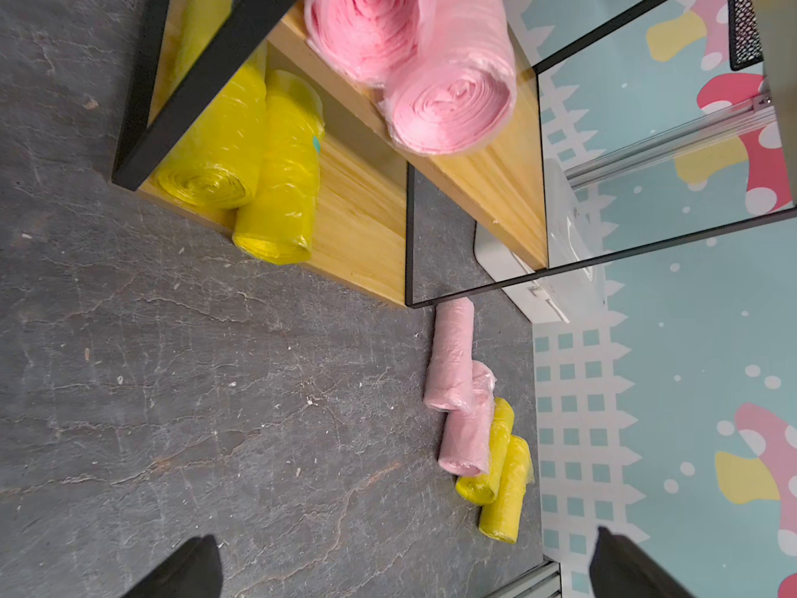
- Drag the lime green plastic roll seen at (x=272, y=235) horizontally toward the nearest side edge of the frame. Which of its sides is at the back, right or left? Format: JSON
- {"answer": "right"}
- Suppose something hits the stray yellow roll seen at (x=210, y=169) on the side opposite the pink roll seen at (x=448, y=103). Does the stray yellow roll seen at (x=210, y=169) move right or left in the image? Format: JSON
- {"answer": "right"}
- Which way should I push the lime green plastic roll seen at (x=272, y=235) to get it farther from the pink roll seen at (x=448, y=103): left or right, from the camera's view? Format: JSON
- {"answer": "left"}
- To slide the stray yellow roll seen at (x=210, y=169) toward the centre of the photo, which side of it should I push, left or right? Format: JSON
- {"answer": "left"}
